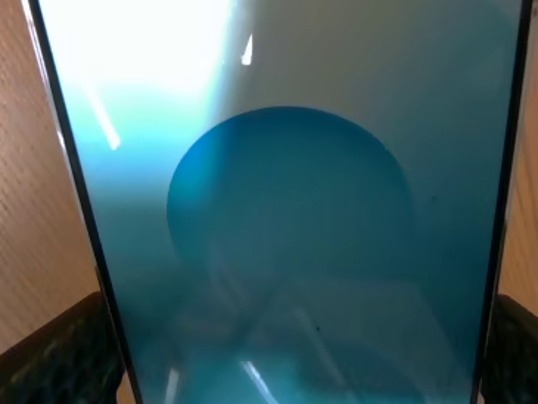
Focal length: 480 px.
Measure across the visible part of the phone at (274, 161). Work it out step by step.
Real size: about 7.2 cm
Opposite edges: (68, 161), (512, 161)
Size in pixels = 512 - 68 = 444 px
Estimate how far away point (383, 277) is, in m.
0.084
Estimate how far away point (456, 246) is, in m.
0.081
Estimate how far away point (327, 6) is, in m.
0.068
